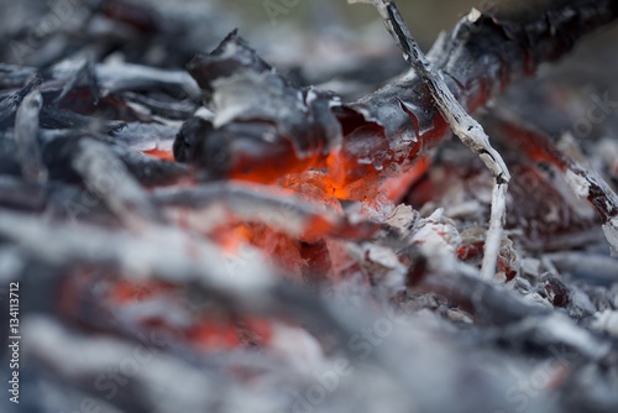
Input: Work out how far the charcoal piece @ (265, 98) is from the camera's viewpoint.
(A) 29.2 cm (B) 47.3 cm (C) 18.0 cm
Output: A
